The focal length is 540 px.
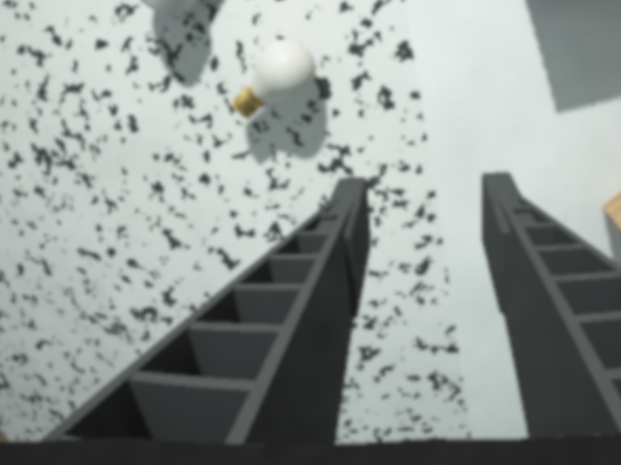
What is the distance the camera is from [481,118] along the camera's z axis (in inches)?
10.80

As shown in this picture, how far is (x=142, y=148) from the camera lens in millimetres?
304

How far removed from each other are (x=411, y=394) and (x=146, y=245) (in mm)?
206

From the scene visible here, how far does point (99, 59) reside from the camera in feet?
0.93

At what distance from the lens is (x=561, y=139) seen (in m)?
0.27

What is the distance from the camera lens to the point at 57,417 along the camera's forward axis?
432 mm

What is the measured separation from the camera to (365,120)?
0.28m

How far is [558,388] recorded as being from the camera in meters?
0.06

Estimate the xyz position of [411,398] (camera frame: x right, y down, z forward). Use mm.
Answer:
(69, 120, 373)

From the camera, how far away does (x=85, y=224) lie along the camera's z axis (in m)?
0.33

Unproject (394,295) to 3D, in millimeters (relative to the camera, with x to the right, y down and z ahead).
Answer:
(51, 39, 332)
